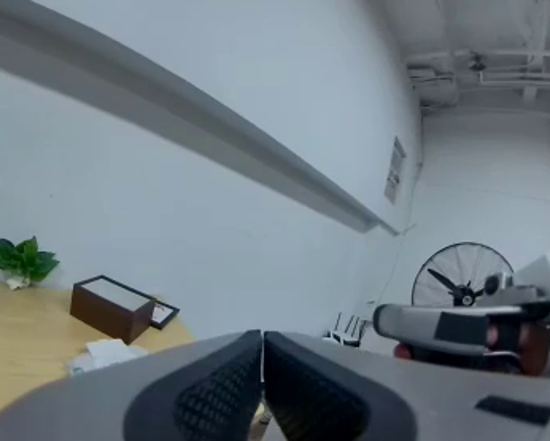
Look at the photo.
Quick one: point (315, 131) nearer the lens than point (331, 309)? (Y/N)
Y
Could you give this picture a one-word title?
Workshop
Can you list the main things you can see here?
There's a leafy plant, a brown box, a dark-edged frame, some crumpled white material, a large round fan, a wooden tabletop and a black gripper.
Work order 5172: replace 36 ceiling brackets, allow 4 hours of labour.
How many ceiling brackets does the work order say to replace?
36 brackets
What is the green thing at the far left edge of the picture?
A leafy plant
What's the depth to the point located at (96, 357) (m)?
Looks like 0.39 metres.
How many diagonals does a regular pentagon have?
A regular pentagon has five diagonals.
